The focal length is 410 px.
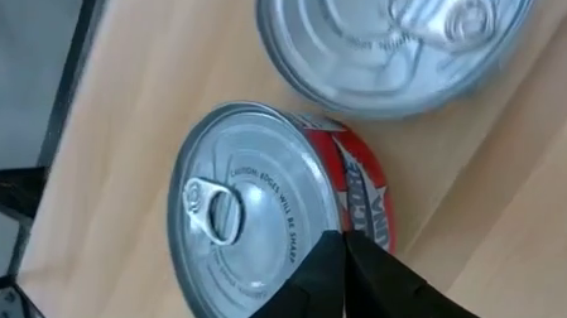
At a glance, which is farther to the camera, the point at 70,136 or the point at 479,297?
the point at 70,136

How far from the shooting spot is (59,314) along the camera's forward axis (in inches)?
9.99

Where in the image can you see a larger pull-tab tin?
(404, 27)

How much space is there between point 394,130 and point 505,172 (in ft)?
0.201

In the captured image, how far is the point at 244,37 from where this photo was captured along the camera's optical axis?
7.05 inches

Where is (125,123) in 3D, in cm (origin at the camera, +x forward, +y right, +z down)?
(21.4, -8.0, -1.8)

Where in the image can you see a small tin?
(258, 223)

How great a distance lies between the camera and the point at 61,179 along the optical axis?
0.244 m

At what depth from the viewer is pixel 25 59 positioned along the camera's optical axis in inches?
69.16

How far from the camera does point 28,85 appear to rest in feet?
5.754

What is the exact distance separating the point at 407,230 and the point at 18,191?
27.9 centimetres

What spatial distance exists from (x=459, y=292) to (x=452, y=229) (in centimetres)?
2.9

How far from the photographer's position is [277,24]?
0.140 metres

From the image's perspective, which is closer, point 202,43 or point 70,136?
point 202,43

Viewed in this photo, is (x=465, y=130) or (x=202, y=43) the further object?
(x=202, y=43)

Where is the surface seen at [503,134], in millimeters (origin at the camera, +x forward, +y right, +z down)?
(171, 94, -11)

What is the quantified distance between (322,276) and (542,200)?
5.27 inches

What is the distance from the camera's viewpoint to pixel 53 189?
0.813 feet

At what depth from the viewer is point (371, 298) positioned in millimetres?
71
